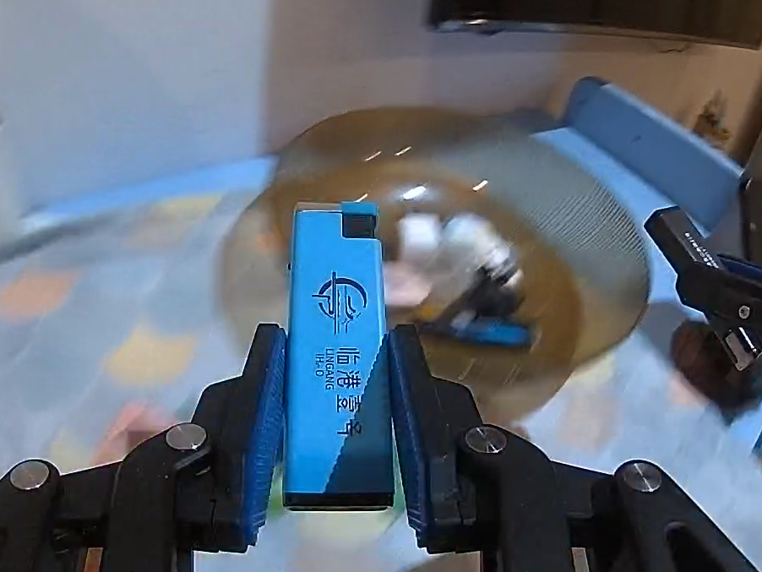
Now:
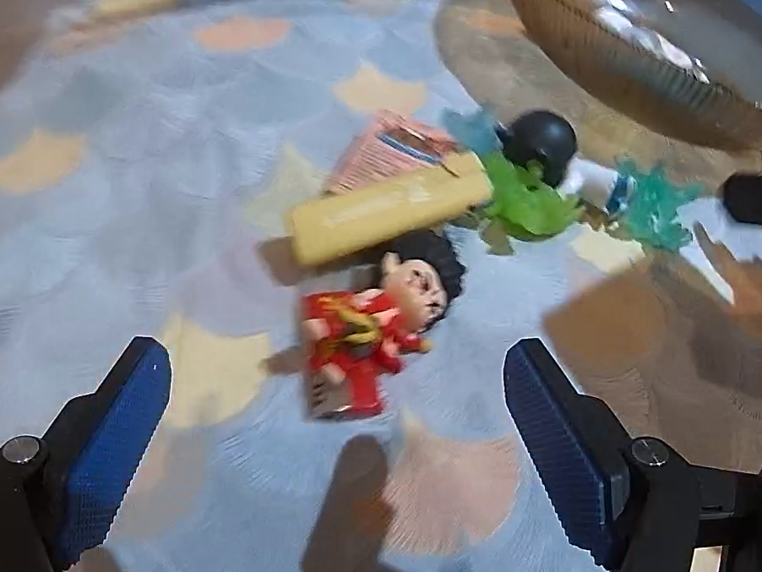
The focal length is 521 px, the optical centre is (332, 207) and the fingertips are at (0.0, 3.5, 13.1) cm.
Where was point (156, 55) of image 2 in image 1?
out of view
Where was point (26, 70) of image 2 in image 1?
out of view
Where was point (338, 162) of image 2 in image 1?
[100, 444]
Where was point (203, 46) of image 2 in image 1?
[1, 310]
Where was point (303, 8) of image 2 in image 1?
[93, 253]
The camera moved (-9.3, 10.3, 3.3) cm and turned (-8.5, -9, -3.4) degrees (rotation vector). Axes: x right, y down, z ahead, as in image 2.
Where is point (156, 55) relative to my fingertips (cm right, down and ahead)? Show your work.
Match in image 1: out of view, so can't triangulate
Depth ~ 27.2 cm
Right of the camera ~ -9.9 cm
Down from the camera ~ -8.5 cm
From the fingertips = (right, down, depth) - fingertips = (-9.9, -8.5, 27.2) - (0.0, 3.5, 13.1) = (-9.9, -12.0, 14.1) cm
Between the fingers? no
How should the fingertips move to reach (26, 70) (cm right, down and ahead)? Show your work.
Match in image 1: out of view, so can't triangulate
Depth ~ 27.2 cm
Right of the camera ~ -18.8 cm
Down from the camera ~ -8.4 cm
From the fingertips = (right, down, depth) - fingertips = (-18.8, -8.4, 27.2) - (0.0, 3.5, 13.1) = (-18.8, -11.9, 14.1) cm
Between the fingers? no
